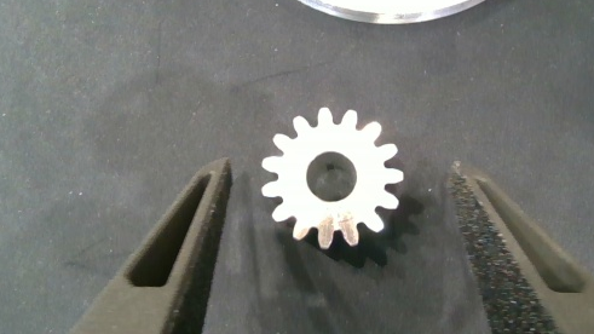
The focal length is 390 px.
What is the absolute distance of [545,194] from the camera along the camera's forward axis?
0.450 ft

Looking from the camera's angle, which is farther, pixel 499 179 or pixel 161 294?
pixel 499 179

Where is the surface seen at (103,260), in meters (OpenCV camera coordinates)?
(-0.070, 0.034, 0.143)

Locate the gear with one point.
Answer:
(332, 190)

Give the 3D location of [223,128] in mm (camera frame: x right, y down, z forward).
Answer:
(-27, -14, 147)

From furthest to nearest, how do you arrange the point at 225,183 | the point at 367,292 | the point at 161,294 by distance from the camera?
the point at 367,292
the point at 225,183
the point at 161,294

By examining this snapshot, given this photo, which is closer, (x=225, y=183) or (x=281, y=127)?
(x=225, y=183)

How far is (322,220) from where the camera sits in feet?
0.374

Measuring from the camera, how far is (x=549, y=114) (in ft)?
0.465

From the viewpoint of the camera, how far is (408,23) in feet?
0.491

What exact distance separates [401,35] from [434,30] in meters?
0.013

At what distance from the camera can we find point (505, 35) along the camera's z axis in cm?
14.7

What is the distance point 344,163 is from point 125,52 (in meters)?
0.097

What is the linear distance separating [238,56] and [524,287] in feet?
0.396

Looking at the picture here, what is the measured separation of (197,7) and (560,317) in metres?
0.151

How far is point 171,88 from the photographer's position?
0.151 m

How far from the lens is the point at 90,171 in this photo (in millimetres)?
148

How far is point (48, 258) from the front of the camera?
5.68 inches
